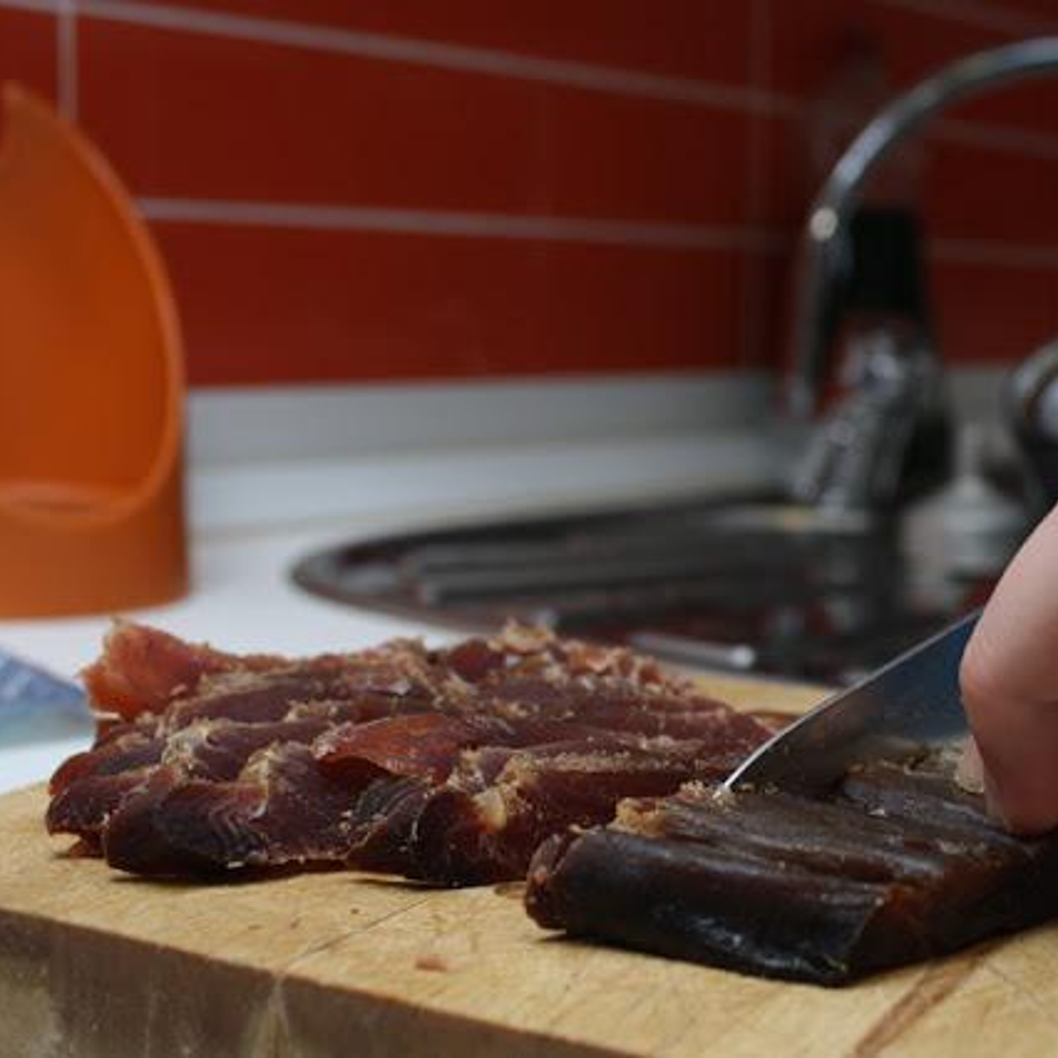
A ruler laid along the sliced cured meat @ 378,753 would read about 17 cm.
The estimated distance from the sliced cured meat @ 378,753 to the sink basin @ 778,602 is 45 cm.
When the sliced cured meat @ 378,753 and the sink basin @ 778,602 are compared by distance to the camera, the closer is the sliced cured meat.
